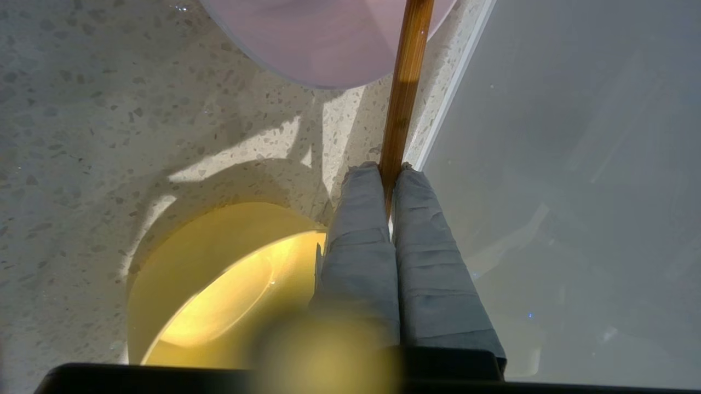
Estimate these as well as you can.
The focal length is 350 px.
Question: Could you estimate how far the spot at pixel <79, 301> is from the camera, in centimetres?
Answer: 15.0 cm

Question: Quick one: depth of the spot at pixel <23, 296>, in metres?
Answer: 0.134 m

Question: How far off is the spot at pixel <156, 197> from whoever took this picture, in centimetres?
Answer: 14.9 cm

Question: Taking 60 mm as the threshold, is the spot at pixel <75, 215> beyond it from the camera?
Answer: yes

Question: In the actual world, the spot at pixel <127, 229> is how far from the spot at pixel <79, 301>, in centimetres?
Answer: 3.8 cm

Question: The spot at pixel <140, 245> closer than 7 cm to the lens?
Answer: no

